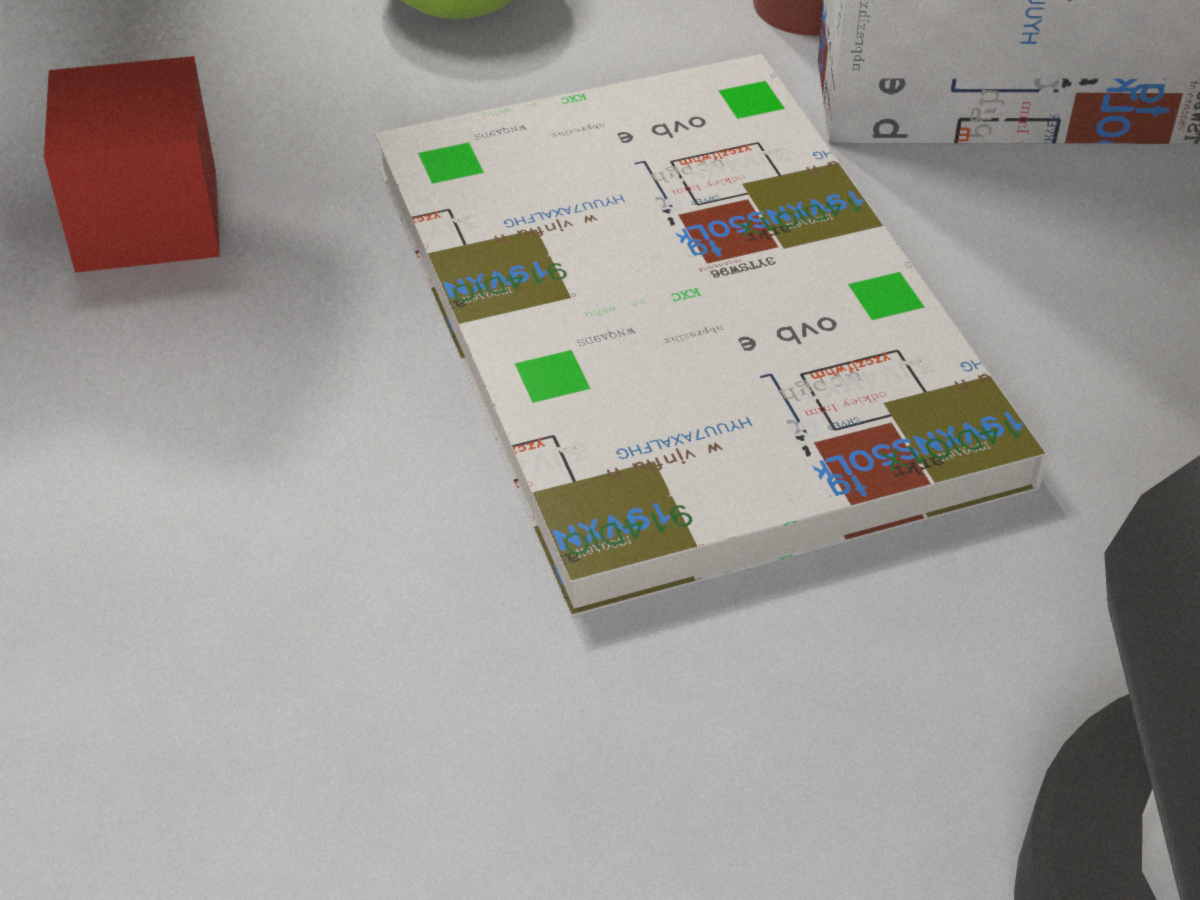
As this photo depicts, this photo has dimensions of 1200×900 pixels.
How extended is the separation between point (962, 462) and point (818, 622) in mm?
72

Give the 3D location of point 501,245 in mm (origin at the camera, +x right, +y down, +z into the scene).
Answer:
(-35, -73, 659)

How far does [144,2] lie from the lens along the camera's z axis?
2.618 feet

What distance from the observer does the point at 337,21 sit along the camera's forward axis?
78.8 centimetres

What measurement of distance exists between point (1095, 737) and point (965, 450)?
0.410ft

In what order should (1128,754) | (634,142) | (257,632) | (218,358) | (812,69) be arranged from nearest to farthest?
(1128,754)
(257,632)
(218,358)
(634,142)
(812,69)

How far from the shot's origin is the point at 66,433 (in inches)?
24.33

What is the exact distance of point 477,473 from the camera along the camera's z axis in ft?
1.99

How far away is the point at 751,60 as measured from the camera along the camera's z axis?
0.74 meters

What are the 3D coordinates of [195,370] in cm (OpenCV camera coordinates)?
(-14.0, -2.8, 63.9)

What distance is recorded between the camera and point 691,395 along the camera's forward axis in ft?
1.99

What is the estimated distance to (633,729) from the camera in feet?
1.75

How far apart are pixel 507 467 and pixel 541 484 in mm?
31

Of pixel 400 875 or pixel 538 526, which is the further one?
pixel 538 526

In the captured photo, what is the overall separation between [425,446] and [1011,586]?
195 millimetres

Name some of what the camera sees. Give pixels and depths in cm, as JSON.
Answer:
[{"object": "book", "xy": [694, 331], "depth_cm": 62.7}]

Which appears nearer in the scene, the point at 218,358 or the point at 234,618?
the point at 234,618

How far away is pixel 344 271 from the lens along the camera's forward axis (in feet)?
2.21
